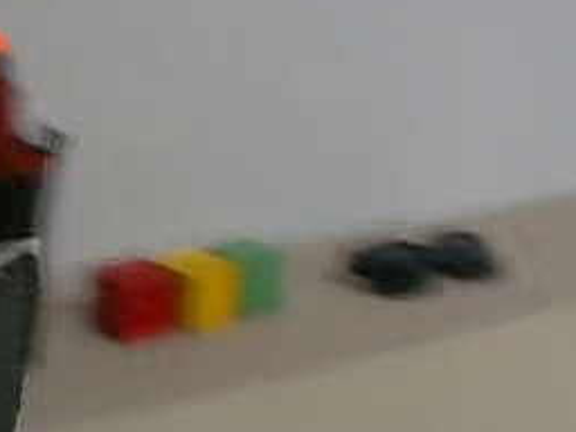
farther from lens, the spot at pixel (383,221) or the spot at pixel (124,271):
the spot at pixel (383,221)
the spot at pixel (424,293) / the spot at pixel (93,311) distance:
24.9 centimetres
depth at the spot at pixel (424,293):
68.0 centimetres
